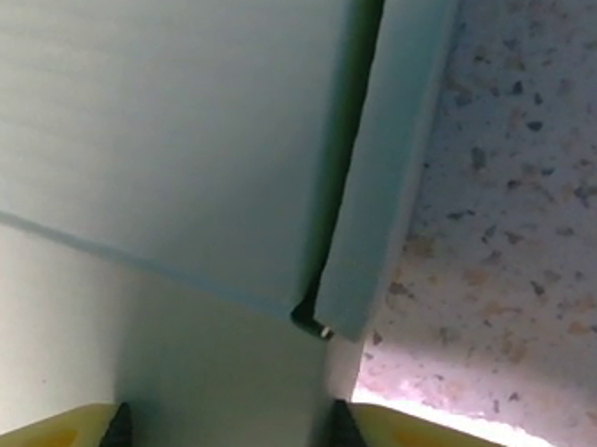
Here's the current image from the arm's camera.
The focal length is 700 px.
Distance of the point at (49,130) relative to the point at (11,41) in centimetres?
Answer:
Straight line: 1.5 centimeters.
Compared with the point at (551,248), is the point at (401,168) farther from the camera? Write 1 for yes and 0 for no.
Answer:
0
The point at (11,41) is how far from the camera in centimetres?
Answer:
The point at (11,41) sits about 9.8 centimeters away.
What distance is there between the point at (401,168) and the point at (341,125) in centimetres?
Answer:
Roughly 0.9 centimeters.
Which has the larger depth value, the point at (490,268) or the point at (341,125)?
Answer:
The point at (490,268) is the farther one.
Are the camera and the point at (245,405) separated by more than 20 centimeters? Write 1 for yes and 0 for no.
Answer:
0
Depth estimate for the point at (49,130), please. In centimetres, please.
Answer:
It's roughly 9.8 centimeters from the lens.
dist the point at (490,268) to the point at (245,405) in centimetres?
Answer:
My estimate is 4.3 centimeters.
